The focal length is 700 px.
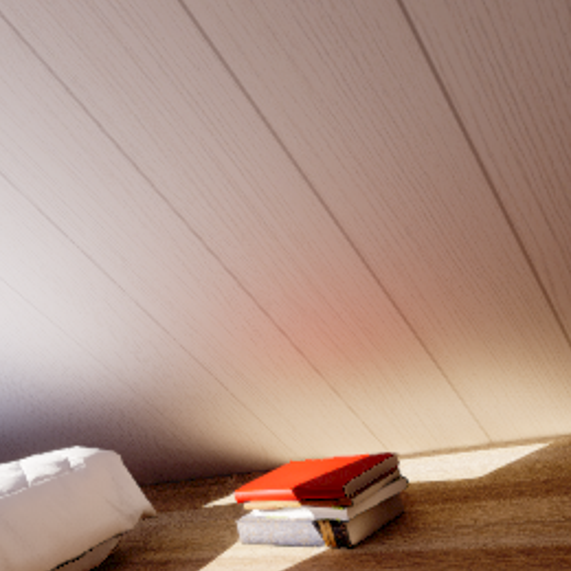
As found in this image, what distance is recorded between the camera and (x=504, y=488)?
139cm

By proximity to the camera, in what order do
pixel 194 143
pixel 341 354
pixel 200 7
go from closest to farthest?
pixel 200 7
pixel 194 143
pixel 341 354

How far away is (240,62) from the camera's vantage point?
1.04 m

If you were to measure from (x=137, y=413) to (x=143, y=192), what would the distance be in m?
0.81

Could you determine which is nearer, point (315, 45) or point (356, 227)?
point (315, 45)

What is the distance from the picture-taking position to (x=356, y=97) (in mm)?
1077

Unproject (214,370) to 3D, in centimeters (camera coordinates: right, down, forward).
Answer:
(-18, 20, 165)

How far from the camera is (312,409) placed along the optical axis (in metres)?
1.74

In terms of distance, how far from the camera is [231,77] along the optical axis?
106 cm

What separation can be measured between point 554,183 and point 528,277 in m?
0.21

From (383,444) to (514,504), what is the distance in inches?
22.1

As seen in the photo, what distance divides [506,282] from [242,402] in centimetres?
69

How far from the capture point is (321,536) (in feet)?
4.07

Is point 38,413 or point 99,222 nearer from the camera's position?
point 99,222

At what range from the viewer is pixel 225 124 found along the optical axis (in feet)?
3.67

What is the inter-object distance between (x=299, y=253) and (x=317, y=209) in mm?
112

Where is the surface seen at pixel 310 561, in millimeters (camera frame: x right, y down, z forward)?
(34, 462, 1187)

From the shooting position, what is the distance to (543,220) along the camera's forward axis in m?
1.24

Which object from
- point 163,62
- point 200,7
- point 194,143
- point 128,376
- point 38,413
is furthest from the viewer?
point 38,413

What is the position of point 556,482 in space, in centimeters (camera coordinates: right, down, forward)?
(46, 35, 137)

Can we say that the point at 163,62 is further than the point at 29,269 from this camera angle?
No

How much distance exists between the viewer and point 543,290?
1361 mm

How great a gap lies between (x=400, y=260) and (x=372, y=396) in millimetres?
453
